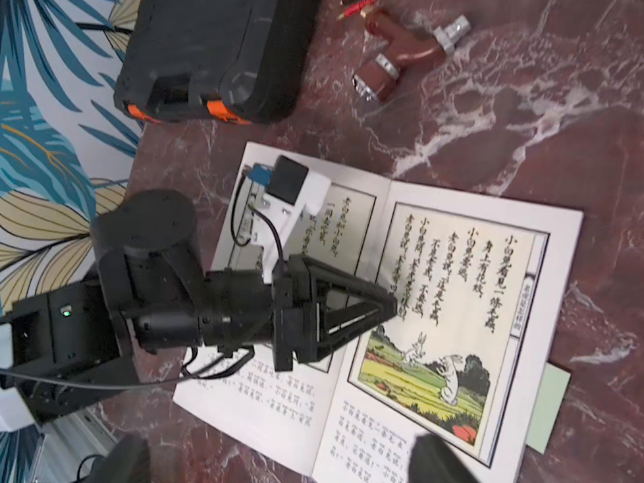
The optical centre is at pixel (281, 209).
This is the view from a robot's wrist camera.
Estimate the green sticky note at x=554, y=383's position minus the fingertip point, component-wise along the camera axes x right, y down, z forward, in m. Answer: (0.184, 0.062, 0.201)
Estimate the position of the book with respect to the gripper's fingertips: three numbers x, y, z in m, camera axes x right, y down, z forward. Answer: (0.152, -0.010, 0.258)
